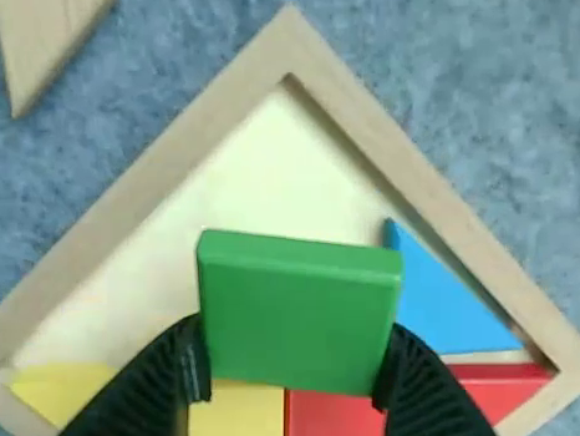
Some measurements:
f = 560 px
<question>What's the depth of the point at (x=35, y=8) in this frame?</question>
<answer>I'd say 11.6 centimeters.</answer>
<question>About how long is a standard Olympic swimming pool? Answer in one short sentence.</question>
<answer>An Olympic swimming pool is 50 metres long.</answer>
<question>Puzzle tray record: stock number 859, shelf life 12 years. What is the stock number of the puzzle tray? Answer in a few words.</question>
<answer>Stock number 859</answer>
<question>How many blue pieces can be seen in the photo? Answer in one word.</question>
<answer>One</answer>
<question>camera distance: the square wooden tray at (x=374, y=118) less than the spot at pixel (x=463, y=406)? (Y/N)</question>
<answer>N.</answer>
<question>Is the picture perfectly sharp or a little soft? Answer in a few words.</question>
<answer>A little soft</answer>
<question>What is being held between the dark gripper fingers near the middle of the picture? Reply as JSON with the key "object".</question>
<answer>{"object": "green block"}</answer>
